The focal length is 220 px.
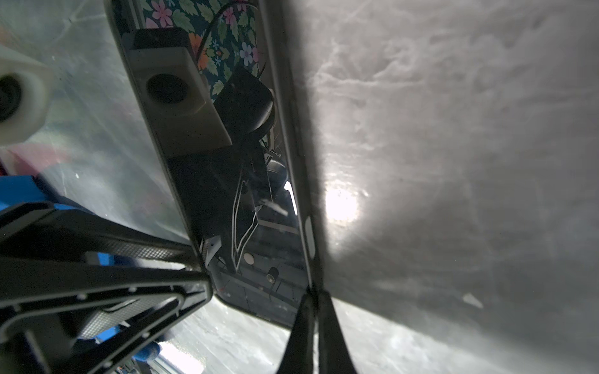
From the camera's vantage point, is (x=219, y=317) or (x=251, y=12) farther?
(x=219, y=317)

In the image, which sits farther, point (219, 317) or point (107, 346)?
point (219, 317)

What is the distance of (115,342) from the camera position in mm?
103

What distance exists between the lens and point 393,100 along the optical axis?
0.202 ft

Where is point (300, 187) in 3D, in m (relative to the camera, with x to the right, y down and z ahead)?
(0.001, 0.000, 0.087)

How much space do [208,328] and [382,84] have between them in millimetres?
212

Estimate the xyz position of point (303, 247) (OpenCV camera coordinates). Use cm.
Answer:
(0.2, 2.4, 9.1)

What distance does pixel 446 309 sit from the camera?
0.249 ft

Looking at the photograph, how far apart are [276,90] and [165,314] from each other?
123mm

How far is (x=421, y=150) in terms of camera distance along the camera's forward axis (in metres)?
0.06

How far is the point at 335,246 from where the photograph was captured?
0.299ft

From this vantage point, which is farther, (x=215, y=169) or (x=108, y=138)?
(x=108, y=138)

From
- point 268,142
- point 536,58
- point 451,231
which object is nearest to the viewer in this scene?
point 536,58

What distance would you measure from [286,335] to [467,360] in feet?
0.30

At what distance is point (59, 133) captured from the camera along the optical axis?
0.627 ft

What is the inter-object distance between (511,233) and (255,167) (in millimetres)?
92

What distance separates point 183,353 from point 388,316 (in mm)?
246

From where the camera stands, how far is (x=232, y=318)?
160 mm

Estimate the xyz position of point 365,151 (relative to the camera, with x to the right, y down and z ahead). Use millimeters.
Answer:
(22, -11, 71)

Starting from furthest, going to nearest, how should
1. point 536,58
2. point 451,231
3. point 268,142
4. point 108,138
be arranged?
point 108,138 → point 268,142 → point 451,231 → point 536,58

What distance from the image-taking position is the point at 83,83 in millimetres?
144

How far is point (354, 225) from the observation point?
0.08 m

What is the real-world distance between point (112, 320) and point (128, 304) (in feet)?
0.03
